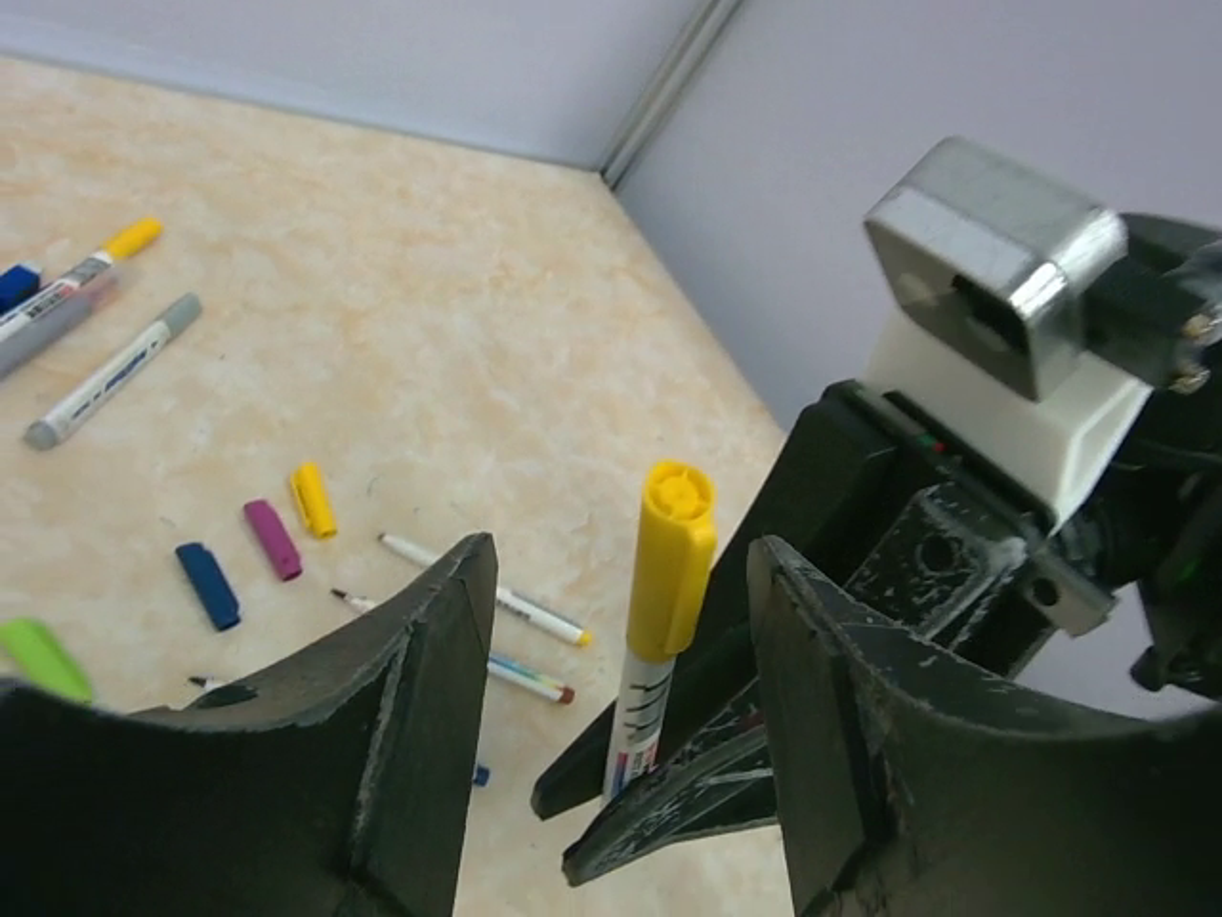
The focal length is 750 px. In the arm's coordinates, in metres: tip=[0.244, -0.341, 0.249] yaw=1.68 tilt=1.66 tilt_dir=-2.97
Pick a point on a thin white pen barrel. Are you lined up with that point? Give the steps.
Thin white pen barrel: at (646, 679)
Where the gripper would land if lowered straight down: (306, 878)
Error right in the picture ≈ 0.011 m
Error up in the picture ≈ -0.018 m, after correcting for the viewing angle (in raw pixels, the point is above the landing spot)
Picture right, in the arm's axes = (cos(yaw), sin(yaw)) = (cos(1.68), sin(1.68)) = (-0.109, 0.994)
Picture up, in the arm's axes = (-sin(yaw), cos(yaw)) = (-0.994, -0.109)
Move = error right × picture right + error up × picture up = 0.011 × (-0.109, 0.994) + (-0.018) × (-0.994, -0.109) = (0.017, 0.013) m
Goal = tip + move = (0.244, -0.341) + (0.017, 0.013) = (0.261, -0.328) m
Length of the move = √(0.017² + 0.013²) = 0.021 m
Lined up (within 0.02 m)? 0.021 ≥ 0.02, so no
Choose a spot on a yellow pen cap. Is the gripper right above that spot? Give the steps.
Yellow pen cap: at (676, 535)
Where the gripper would land if lowered straight down: (306, 878)
Error right in the picture ≈ -0.008 m, after correcting for the viewing angle (in raw pixels, the point is right of the landing spot)
Error up in the picture ≈ -0.018 m, after correcting for the viewing angle (in raw pixels, the point is above the landing spot)
Picture right, in the arm's axes = (cos(yaw), sin(yaw)) = (cos(1.68), sin(1.68)) = (-0.109, 0.994)
Picture up, in the arm's axes = (-sin(yaw), cos(yaw)) = (-0.994, -0.109)
Move = error right × picture right + error up × picture up = -0.008 × (-0.109, 0.994) + (-0.018) × (-0.994, -0.109) = (0.019, -0.006) m
Goal = tip + move = (0.244, -0.341) + (0.019, -0.006) = (0.263, -0.347) m
Length of the move = √(0.019² + (-0.006)²) = 0.01992 m
Lined up (within 0.02 m)? 0.01992 < 0.02, so yes
